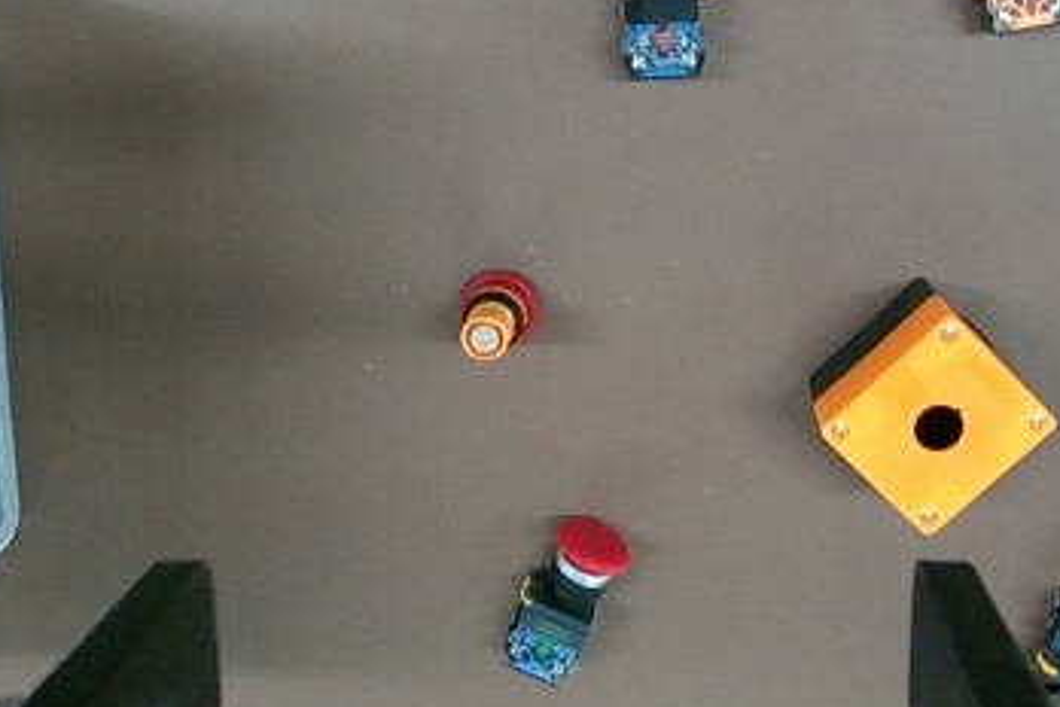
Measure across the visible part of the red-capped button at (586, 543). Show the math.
Physical size ≈ 3.6 cm
Edge pixels: (562, 531), (627, 564)
Size in the image = √((627 − 562)² + (564 − 531)²) = 73 px
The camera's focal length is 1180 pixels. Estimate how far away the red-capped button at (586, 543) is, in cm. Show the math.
Depth = focal length × physical size ÷ size in the image = 1180 × 3.6 ÷ 73 = 58.2 cm
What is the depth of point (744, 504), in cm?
59.2
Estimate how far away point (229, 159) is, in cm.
55.8
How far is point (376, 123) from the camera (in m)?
0.553
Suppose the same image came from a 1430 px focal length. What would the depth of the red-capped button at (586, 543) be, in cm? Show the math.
Depth = focal length × physical size ÷ size in the image = 1430 × 3.6 ÷ 73 = 70.5 cm
